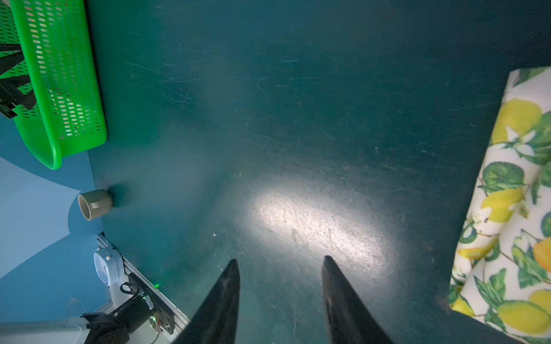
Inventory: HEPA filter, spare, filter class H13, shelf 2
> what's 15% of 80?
15% of 80 is 12.
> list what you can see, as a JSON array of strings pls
["green plastic basket", "small beige cup", "lemon-print cloth", "dark tabletop", "black gripper fingers", "black equipment with cables"]
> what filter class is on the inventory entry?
H13
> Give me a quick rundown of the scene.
A dark, scuffed tabletop fills most of the view, with two black gripper fingers at the bottom edge. A bright green plastic basket and a small beige cup are on the left, and a folded white cloth with lemons and leaves is on the right. Some black equipment with cables sits at the lower left, and light reflects off the middle of the table.
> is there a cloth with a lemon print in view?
Yes, on the right side.
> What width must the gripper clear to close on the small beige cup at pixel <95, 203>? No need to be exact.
Approx. 0.08 m
